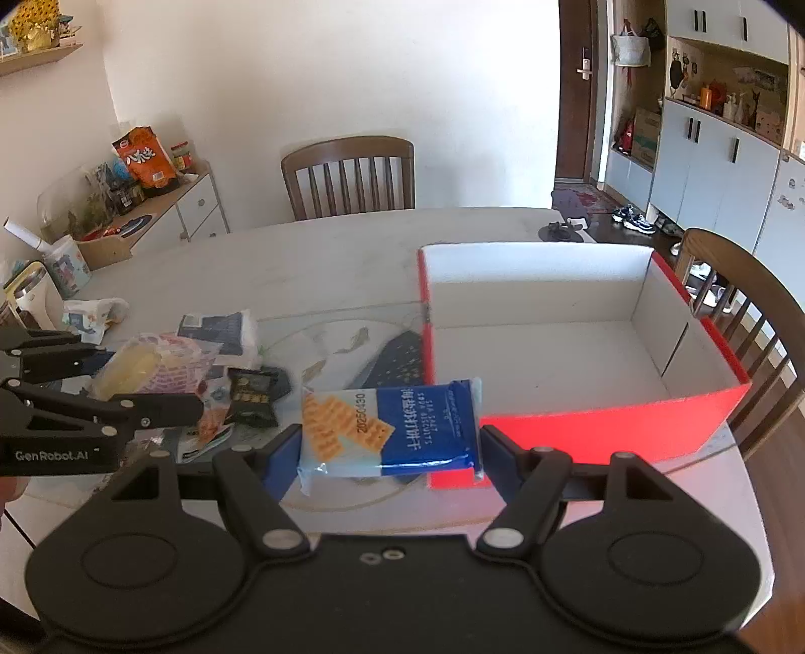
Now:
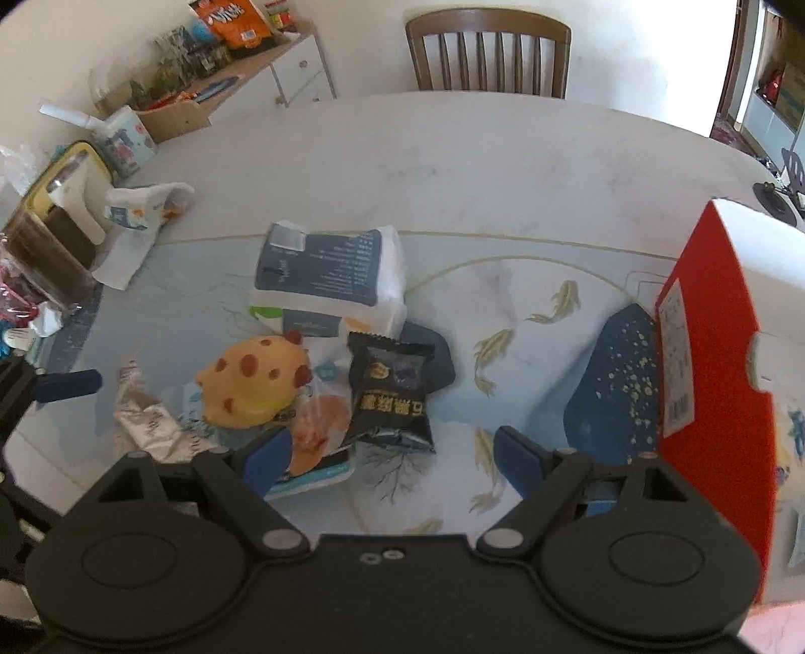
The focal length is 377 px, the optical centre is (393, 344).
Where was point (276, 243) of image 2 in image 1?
[186, 325]
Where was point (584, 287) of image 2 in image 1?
[372, 329]
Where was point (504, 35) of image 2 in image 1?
[361, 160]
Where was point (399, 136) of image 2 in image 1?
[264, 259]
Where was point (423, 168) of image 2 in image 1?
[277, 279]
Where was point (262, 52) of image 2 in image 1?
[169, 192]
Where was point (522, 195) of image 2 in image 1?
[339, 285]
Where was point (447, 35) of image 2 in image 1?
[314, 168]
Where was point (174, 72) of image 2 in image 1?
[100, 207]
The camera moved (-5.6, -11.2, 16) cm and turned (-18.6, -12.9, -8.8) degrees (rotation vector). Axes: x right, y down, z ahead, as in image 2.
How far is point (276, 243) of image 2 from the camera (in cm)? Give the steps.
Match in image 1: (186, 325)
Lens distortion: too large to triangulate
Estimated depth ≈ 23.8 cm
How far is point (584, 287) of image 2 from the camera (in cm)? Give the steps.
Match in image 1: (372, 329)
Lens distortion: too large to triangulate
Estimated depth ≈ 25.5 cm
